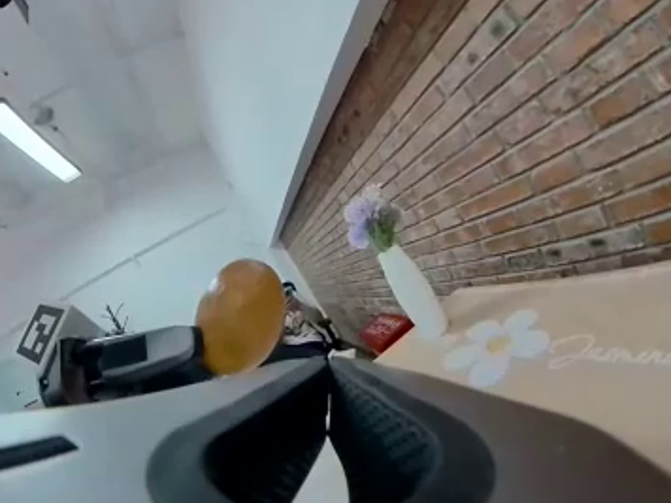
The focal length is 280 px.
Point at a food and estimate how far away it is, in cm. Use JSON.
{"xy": [242, 315], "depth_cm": 18.6}
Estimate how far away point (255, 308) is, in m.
0.192
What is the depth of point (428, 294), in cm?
55.7
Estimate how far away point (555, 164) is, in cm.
47.9
